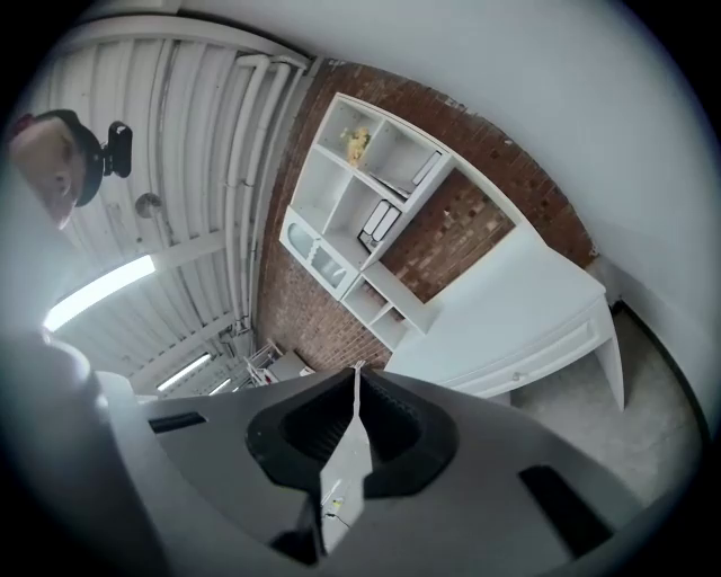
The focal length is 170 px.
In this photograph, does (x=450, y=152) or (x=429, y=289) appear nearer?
(x=450, y=152)

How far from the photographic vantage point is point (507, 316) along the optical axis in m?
0.454

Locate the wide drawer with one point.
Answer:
(549, 351)

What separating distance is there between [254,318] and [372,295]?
122.31 inches

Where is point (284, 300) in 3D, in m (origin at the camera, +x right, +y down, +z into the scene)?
(-1.039, 0.207, 2.197)

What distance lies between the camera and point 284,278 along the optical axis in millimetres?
1979

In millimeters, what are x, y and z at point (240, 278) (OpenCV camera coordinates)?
(-1670, -86, 2081)

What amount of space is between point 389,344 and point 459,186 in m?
1.030

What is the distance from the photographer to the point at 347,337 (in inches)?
71.21

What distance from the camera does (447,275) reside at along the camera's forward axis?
1007 millimetres

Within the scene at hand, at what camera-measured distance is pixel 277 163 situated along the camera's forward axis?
51.12 inches

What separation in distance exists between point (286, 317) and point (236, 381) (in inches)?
186.23

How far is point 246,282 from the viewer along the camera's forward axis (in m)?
2.152

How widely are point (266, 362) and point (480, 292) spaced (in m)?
3.381

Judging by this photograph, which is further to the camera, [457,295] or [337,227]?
[337,227]

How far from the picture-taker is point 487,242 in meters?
0.812

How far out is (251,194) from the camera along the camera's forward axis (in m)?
1.276

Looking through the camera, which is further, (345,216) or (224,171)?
(224,171)
